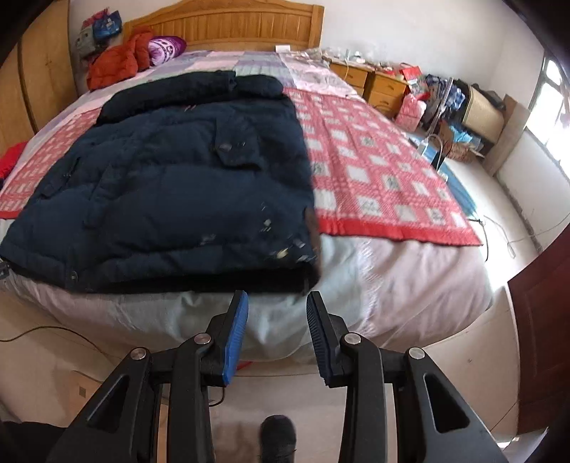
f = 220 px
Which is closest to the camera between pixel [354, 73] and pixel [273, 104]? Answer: Pixel [273, 104]
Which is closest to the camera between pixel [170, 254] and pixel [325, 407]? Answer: Pixel [170, 254]
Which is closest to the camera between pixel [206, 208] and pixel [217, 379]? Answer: Pixel [217, 379]
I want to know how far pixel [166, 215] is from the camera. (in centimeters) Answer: ~21.7 cm
